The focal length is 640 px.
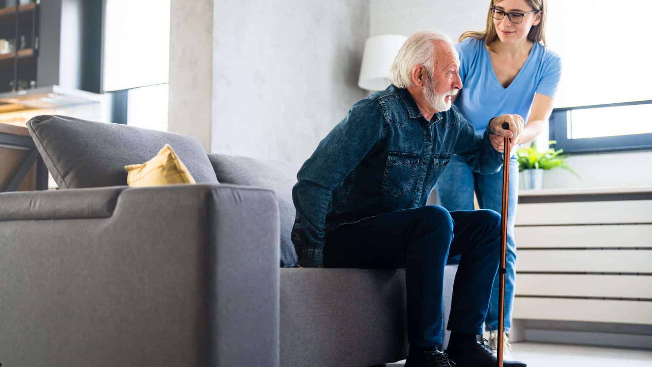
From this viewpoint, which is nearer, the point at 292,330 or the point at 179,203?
the point at 179,203

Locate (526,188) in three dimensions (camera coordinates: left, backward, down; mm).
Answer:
(-1158, -3717, 26)

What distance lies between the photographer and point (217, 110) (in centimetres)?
329

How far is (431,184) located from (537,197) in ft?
5.74

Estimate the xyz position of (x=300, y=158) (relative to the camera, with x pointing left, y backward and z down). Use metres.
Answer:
(0.16, -3.99, -0.16)

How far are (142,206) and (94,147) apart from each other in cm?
59

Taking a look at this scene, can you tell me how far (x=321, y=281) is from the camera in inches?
65.0

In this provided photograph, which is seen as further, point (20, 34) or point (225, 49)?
point (20, 34)

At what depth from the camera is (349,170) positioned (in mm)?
1762

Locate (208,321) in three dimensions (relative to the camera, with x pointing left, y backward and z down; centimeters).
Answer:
(22, -121, 26)

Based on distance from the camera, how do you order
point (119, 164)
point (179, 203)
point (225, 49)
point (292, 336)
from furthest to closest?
1. point (225, 49)
2. point (119, 164)
3. point (292, 336)
4. point (179, 203)

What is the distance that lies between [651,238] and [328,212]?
6.76 ft

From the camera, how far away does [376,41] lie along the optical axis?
4.29 metres

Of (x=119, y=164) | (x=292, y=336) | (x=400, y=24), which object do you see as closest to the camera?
(x=292, y=336)

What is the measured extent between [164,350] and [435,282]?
29.9 inches

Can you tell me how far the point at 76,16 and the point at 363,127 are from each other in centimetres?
478

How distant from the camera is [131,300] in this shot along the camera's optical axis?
4.28 feet

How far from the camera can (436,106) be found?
1914mm

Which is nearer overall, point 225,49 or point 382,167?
point 382,167

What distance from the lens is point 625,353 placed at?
120 inches

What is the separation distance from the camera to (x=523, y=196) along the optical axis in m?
3.57

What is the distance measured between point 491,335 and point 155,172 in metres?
1.23

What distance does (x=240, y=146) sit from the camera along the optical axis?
3.44 meters
